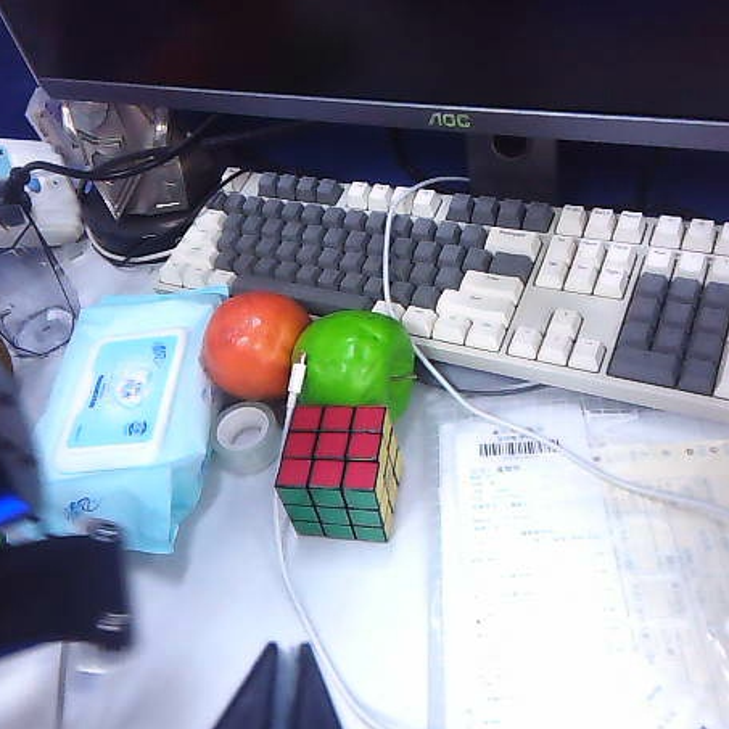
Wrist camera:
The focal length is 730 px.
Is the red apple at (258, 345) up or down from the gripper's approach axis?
Down
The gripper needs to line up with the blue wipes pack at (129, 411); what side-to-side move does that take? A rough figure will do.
Left 15 centimetres
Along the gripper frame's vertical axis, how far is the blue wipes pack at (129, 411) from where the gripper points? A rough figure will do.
Down 20 centimetres
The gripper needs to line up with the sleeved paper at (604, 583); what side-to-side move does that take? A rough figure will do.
Right 13 centimetres
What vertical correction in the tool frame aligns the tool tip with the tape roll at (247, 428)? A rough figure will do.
Down 21 centimetres
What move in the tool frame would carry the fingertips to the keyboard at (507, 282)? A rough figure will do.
Right 10 centimetres, then down 13 centimetres, then forward 39 centimetres
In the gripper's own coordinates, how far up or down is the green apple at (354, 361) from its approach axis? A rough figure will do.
Down 14 centimetres
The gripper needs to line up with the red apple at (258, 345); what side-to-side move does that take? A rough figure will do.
Left 6 centimetres
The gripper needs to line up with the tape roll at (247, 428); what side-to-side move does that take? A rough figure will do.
Left 7 centimetres
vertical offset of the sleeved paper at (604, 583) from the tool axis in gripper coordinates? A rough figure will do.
Down 21 centimetres
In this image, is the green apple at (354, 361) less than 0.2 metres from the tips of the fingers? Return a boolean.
False
